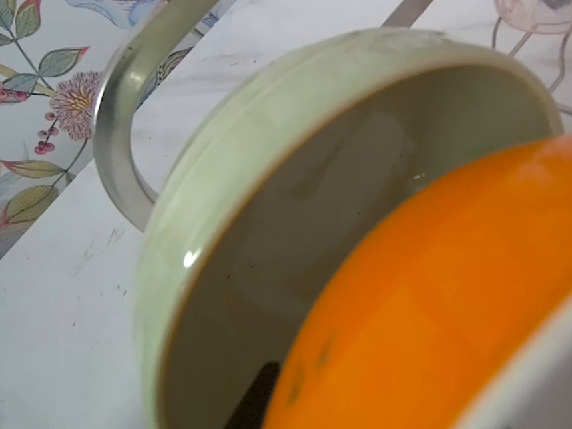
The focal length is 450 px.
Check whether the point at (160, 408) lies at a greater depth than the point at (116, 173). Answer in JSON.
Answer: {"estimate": false}
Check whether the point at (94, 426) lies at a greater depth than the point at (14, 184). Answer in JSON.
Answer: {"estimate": false}
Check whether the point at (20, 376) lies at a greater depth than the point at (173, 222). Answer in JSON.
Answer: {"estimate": true}
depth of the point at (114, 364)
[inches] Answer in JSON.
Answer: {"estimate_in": 13.9}
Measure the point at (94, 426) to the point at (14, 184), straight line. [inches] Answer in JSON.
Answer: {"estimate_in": 15.8}
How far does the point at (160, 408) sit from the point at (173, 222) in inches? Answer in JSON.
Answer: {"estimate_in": 1.2}
